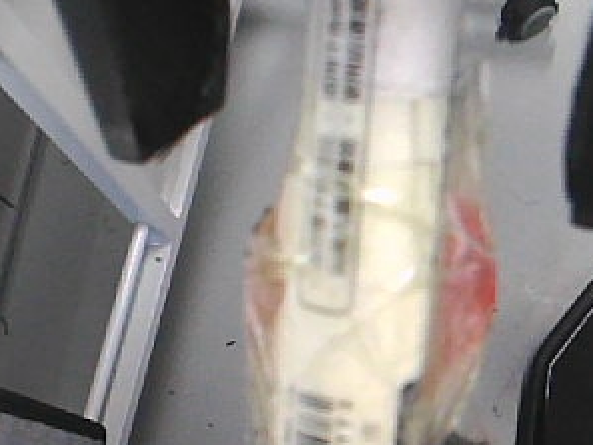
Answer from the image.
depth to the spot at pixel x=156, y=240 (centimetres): 70.0
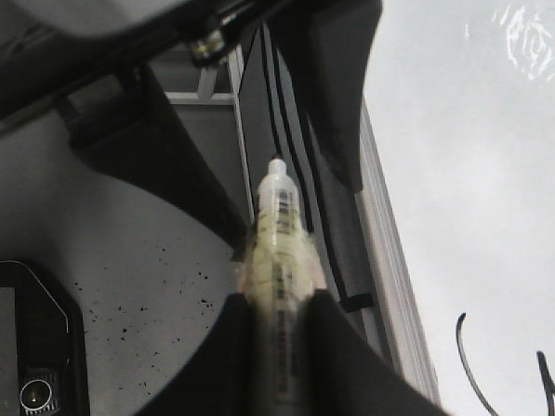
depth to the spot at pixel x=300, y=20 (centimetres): 11.4
